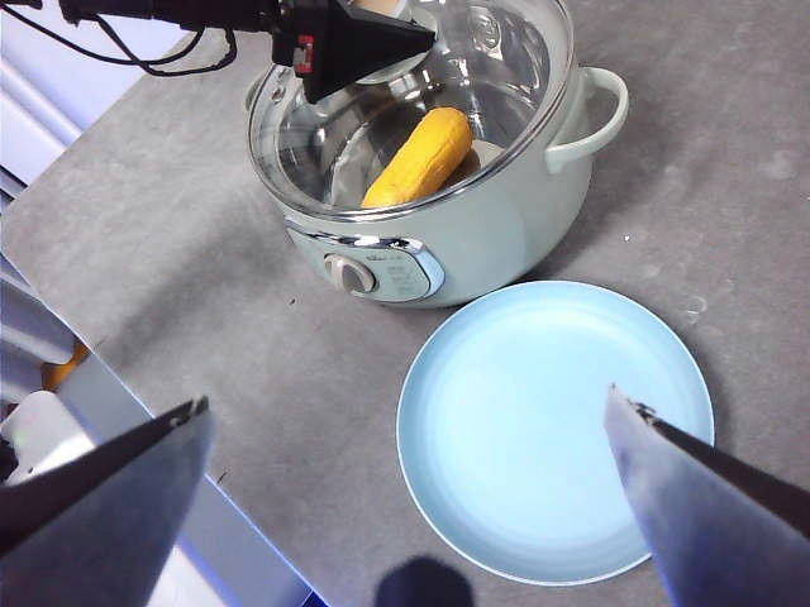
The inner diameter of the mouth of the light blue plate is 0.19 m.
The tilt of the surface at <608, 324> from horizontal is 28 deg.
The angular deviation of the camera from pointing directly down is 35 deg.
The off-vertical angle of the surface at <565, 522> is 90 deg.
